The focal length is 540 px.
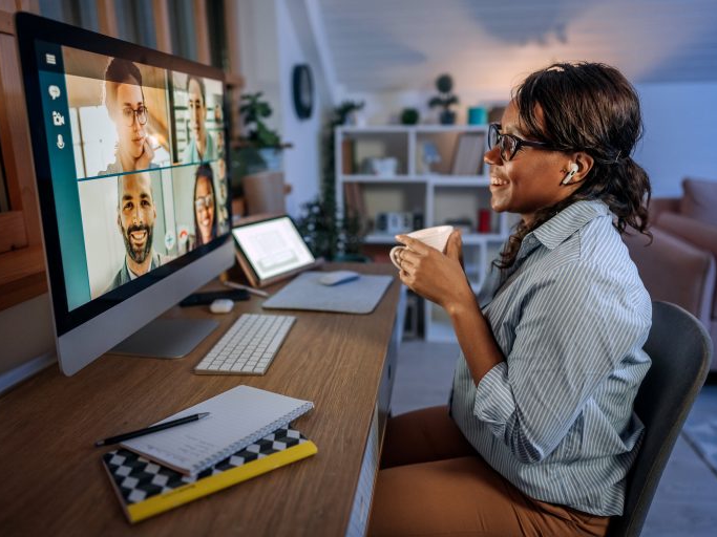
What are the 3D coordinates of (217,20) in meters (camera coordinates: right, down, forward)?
(-0.64, -1.13, 2.50)

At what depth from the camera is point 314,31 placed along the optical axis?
9.80ft

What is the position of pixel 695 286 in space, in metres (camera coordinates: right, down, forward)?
(1.43, 0.08, 2.26)

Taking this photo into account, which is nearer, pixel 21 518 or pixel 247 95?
pixel 21 518

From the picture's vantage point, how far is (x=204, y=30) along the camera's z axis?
2.23 metres

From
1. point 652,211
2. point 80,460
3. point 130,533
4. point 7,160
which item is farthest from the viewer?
point 652,211

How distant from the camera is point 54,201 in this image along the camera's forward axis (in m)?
0.74

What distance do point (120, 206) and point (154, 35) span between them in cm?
127

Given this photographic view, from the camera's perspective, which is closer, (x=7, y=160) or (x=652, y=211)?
(x=7, y=160)

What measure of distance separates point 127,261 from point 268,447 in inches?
17.1

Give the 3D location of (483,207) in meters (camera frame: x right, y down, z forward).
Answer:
(0.82, -0.40, 3.54)

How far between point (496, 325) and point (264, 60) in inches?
81.1

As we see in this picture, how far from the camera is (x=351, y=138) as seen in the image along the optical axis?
3478 mm

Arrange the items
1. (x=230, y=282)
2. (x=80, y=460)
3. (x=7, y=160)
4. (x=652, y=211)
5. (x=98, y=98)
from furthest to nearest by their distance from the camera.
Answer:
1. (x=652, y=211)
2. (x=230, y=282)
3. (x=7, y=160)
4. (x=98, y=98)
5. (x=80, y=460)

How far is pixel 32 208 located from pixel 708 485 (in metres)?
2.14

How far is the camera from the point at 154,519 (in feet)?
1.98

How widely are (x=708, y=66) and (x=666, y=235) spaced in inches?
52.4

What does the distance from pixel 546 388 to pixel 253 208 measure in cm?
139

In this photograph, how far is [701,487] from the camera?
1.77 meters

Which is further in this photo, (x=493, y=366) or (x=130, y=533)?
(x=493, y=366)

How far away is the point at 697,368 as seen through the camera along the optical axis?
801mm

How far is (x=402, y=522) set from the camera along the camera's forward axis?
0.87 m

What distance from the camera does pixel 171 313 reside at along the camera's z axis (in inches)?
51.4
